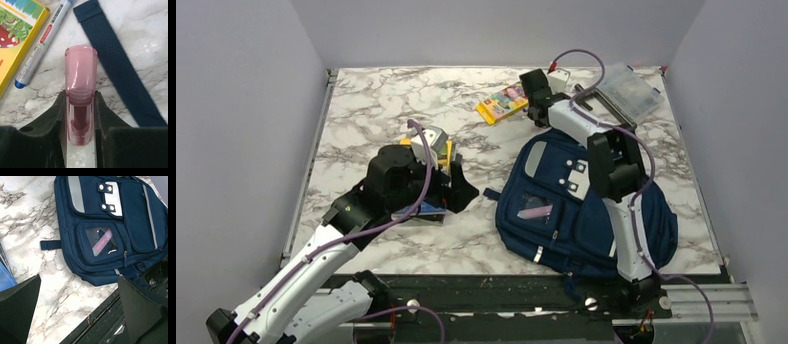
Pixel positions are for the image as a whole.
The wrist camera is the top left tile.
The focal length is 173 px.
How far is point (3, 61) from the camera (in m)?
0.150
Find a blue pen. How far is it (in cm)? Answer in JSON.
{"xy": [51, 25], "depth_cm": 15.6}
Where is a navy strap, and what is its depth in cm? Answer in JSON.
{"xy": [119, 63], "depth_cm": 15.9}
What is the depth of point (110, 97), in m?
0.164
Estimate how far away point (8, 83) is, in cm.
16.1
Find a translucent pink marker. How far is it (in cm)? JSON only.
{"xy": [80, 73], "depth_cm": 14.3}
